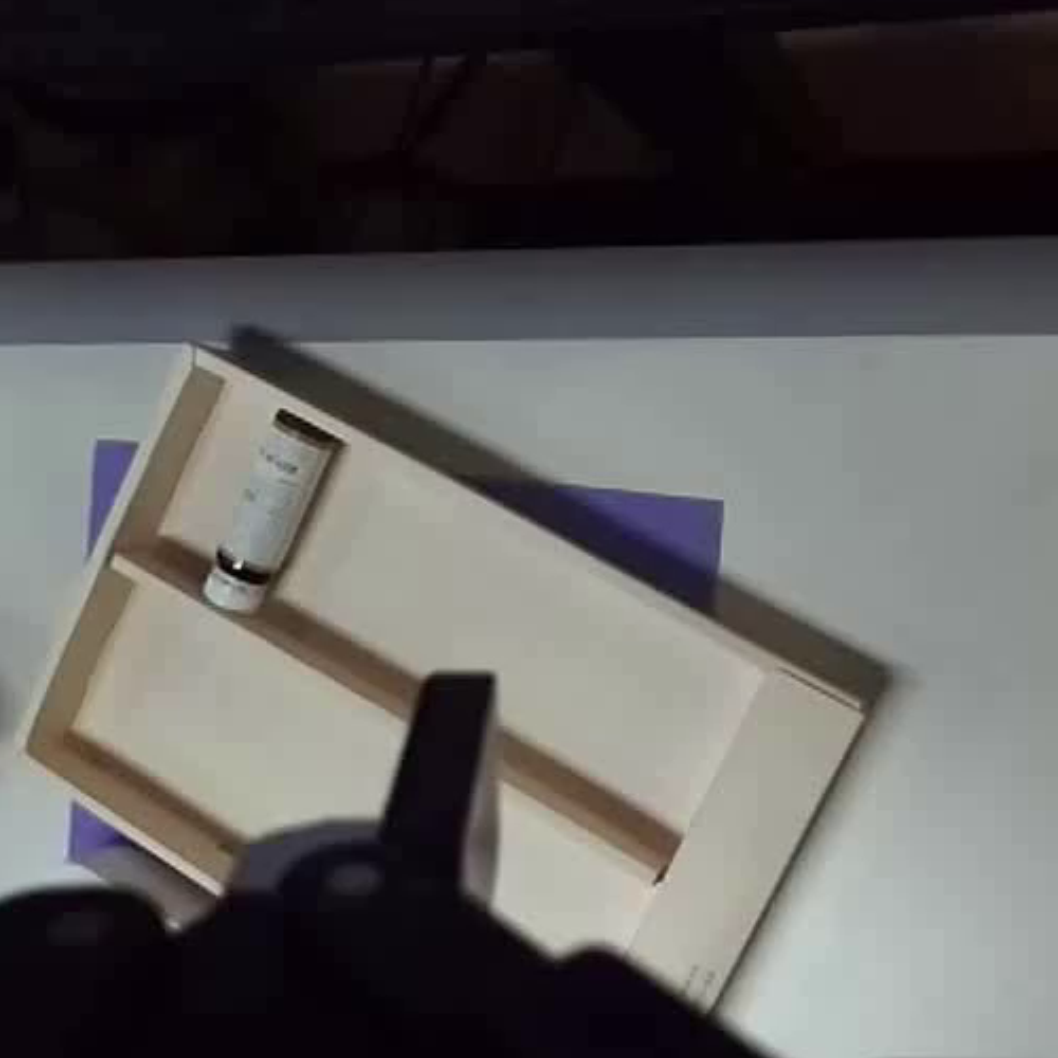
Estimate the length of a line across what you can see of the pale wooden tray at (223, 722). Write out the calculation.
Physical span ≈ 29.0 cm
Opposite edges: (95, 557), (762, 911)
Span in pixels = √((762 - 95)² + (911 - 557)²) = 755 px
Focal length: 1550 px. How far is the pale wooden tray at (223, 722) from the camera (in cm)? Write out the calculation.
Distance = focal length × physical span / span in pixels = 1550 × 29.0 / 755 = 59.5 cm
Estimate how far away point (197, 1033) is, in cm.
11.1
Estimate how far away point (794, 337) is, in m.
0.55
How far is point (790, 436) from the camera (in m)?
0.55
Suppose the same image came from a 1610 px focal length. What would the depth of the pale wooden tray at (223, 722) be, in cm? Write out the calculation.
Distance = focal length × physical span / span in pixels = 1610 × 29.0 / 755 = 61.8 cm
